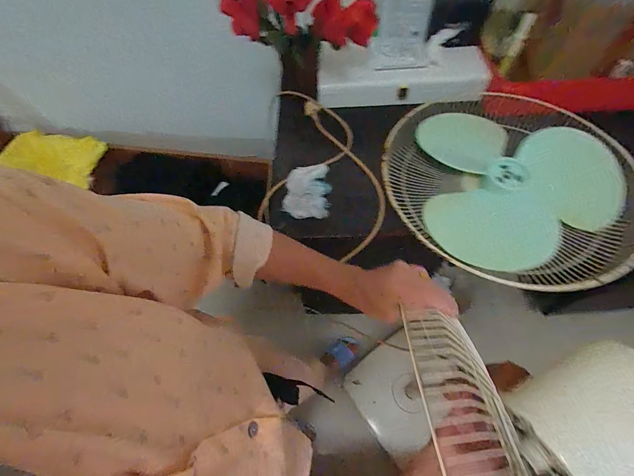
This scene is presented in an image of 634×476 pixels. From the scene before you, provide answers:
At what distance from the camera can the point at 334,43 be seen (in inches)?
24.54

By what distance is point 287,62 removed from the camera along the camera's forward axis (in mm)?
690

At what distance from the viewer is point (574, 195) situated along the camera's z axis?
1.751 feet

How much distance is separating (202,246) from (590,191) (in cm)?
64.7

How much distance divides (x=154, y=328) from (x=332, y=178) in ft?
1.523

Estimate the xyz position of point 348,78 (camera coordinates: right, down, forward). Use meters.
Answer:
(0.075, -0.381, 0.703)

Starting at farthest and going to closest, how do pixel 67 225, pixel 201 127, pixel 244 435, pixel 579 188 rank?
pixel 201 127, pixel 579 188, pixel 244 435, pixel 67 225

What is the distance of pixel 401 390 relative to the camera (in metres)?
1.062

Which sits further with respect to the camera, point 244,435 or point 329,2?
point 329,2

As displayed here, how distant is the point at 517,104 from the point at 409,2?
1.151ft

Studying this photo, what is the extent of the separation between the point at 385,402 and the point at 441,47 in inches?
42.84

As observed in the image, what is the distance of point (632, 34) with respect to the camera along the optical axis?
2.265ft

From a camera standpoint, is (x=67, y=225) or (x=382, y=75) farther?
(x=382, y=75)

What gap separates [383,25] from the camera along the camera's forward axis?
745mm

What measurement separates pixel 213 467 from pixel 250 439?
5.8 cm

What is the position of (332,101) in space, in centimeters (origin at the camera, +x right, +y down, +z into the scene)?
(3.7, -34.0, 73.7)

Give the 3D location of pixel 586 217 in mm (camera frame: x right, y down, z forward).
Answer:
(470, -37, 528)

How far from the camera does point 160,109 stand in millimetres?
991

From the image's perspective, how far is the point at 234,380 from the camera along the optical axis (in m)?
0.303

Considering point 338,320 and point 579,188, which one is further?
point 338,320

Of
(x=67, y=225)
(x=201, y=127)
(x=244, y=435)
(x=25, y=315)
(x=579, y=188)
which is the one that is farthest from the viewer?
(x=201, y=127)

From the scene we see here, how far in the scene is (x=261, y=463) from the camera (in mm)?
282

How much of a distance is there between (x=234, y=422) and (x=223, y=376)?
0.041 metres
